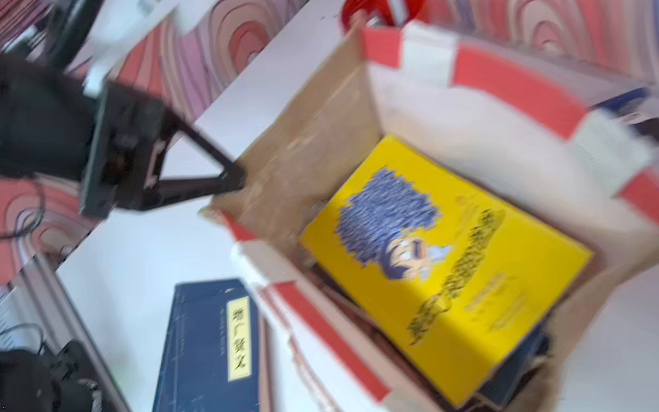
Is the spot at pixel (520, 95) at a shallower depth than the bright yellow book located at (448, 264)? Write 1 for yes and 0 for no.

1

